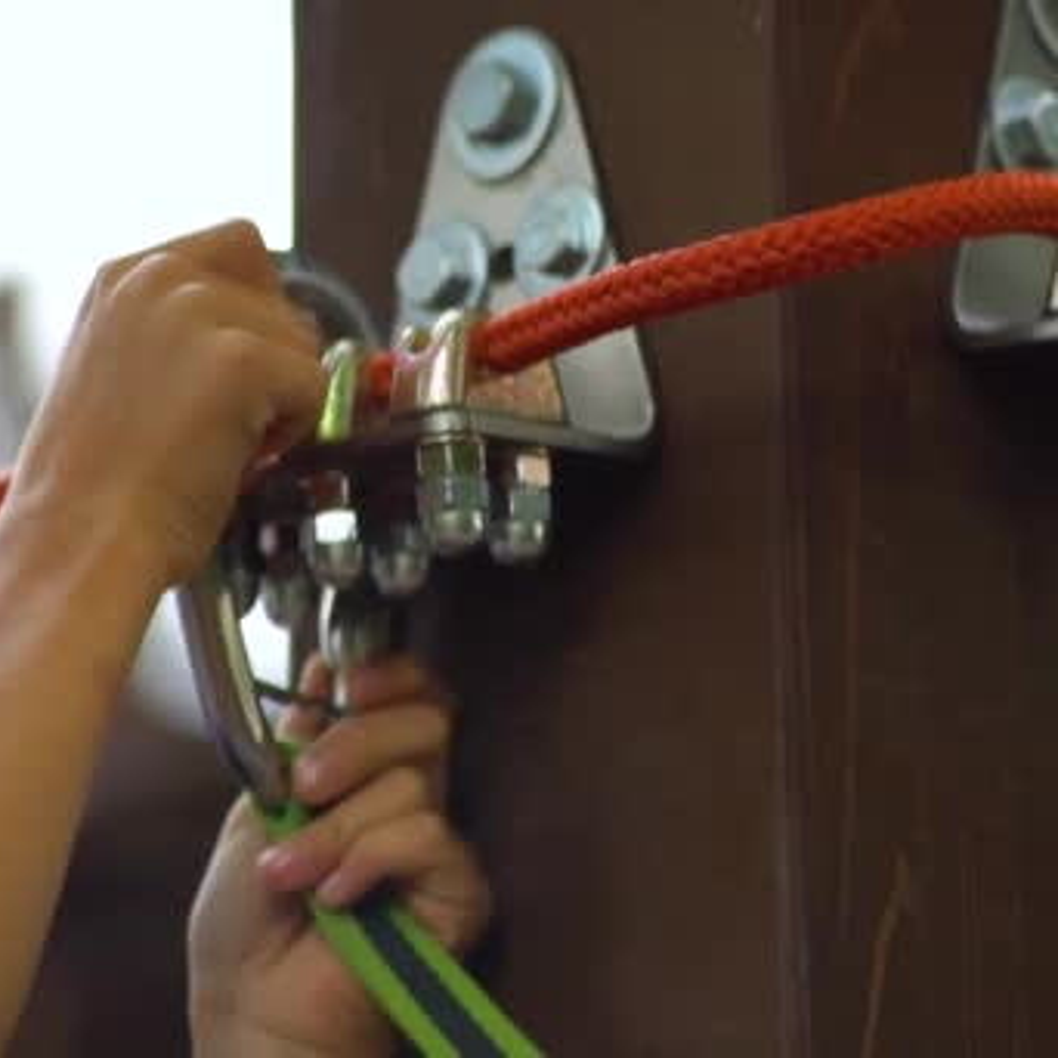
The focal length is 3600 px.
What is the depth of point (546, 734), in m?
0.84
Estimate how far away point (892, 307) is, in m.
0.81
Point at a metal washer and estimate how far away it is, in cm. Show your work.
Position in the image: (533, 78)
Opposite edges: (484, 180), (533, 32)
Size in the image = sqrt((533 - 484)^2 + (180 - 32)^2) = 156 px
True size ≈ 3.7 cm
Depth = focal length * true size / size in the image = 3600 * 3.7 / 156 = 85.4 cm
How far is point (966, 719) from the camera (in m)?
0.82
